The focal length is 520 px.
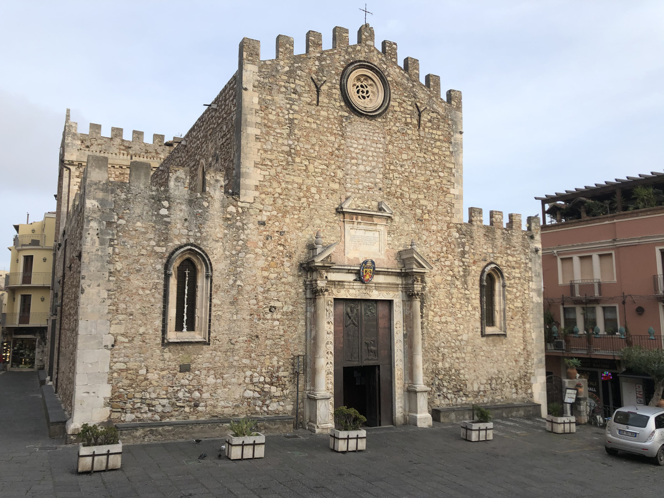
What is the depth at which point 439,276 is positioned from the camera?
52.7ft

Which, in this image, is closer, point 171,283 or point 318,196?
point 171,283

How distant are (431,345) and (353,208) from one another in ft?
15.6

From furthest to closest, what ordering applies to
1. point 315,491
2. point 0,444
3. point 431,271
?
point 431,271, point 0,444, point 315,491

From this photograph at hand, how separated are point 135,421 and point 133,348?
1.58 meters

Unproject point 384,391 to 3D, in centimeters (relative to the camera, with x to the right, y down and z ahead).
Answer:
(150, 403, 1469)

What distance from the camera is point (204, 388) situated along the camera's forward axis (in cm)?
1227

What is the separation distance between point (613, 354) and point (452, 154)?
13.4 metres

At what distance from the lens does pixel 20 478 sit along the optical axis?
8586mm

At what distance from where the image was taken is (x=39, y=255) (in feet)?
123

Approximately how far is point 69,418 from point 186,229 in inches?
192

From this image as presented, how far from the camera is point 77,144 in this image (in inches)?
1010

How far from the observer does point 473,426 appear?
13.1 metres

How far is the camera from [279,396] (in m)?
13.2

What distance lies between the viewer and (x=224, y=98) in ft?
49.3

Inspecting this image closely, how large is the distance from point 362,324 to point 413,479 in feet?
17.7

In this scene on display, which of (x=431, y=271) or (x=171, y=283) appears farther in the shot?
(x=431, y=271)

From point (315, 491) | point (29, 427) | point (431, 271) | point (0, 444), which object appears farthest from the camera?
point (431, 271)

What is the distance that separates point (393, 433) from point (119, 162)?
1965 cm

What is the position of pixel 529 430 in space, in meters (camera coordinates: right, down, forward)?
(5.68, 5.22, 14.94)

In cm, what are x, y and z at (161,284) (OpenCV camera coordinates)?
(-399, 83, 1212)

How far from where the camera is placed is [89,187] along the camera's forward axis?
11.6 m
